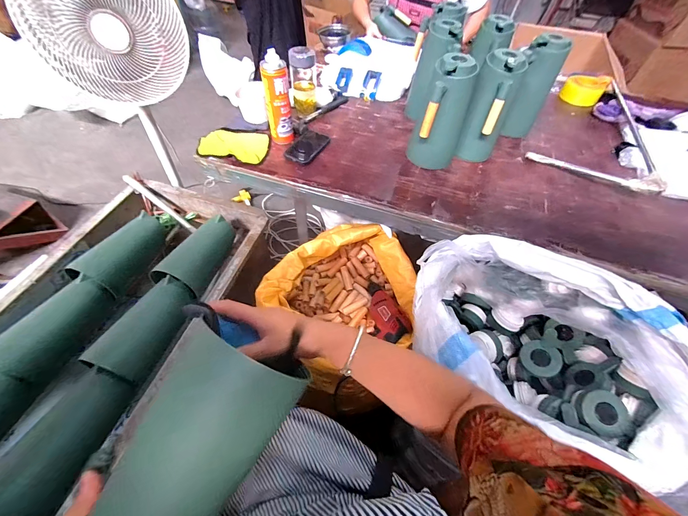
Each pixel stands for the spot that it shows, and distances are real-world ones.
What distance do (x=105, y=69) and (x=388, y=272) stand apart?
3.171ft

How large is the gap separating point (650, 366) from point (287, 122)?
0.933 metres

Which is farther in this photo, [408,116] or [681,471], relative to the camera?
[408,116]

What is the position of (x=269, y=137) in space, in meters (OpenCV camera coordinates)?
(-0.223, -0.358, 0.865)

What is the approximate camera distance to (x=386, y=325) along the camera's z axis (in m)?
0.775

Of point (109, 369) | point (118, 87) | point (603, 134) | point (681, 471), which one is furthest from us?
point (603, 134)

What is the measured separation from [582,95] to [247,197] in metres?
1.578

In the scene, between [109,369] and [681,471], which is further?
[109,369]

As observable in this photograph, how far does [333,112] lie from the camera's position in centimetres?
98.4

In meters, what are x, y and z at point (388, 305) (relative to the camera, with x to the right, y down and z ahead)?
(0.123, 0.132, 0.801)

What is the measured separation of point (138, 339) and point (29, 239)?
1.284 metres

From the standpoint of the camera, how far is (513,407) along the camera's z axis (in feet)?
1.596

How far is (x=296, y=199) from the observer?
0.806m

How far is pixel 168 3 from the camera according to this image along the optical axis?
757 millimetres

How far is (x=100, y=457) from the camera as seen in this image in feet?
1.021

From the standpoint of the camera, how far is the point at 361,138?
906 mm

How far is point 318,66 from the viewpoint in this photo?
1.126m

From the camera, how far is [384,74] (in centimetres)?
108.4

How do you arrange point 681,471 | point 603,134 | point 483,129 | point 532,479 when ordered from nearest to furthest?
point 532,479, point 681,471, point 483,129, point 603,134

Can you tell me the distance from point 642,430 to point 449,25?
3.236ft

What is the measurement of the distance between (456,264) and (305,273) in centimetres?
46.3

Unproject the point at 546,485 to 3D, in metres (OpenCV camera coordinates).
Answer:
(0.139, 0.156, 0.199)

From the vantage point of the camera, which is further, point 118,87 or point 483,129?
point 118,87
